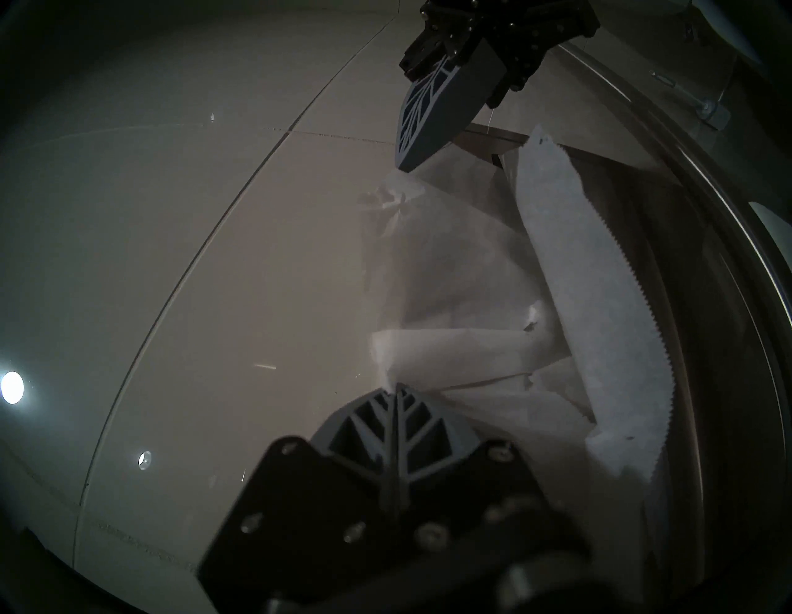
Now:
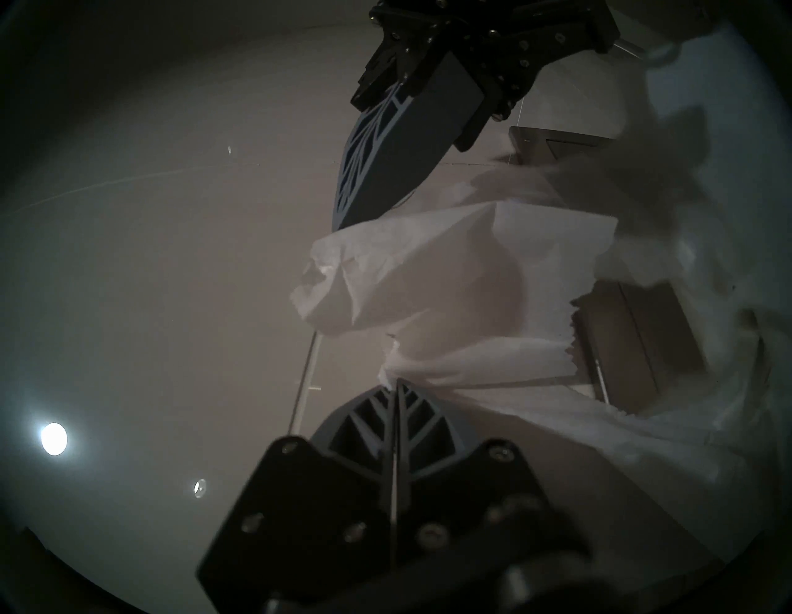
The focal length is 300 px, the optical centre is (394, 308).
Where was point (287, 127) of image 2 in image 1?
[235, 99]
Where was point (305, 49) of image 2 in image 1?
[283, 32]
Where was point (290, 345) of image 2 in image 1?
[176, 259]
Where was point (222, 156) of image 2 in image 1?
[174, 119]
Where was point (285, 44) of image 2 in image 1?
[268, 24]
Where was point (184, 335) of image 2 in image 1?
[107, 248]
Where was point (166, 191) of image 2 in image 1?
[123, 144]
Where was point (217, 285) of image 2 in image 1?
[139, 215]
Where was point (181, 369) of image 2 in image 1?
[99, 270]
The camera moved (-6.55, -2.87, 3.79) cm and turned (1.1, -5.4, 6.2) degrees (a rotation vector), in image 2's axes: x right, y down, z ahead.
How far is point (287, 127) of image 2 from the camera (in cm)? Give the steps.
Same point in image 1: (235, 99)
Lens distortion: too large to triangulate
Estimated depth: about 27.2 cm
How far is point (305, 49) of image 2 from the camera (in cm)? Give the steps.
Same point in image 1: (283, 32)
Lens distortion: too large to triangulate
Estimated depth: about 49.9 cm
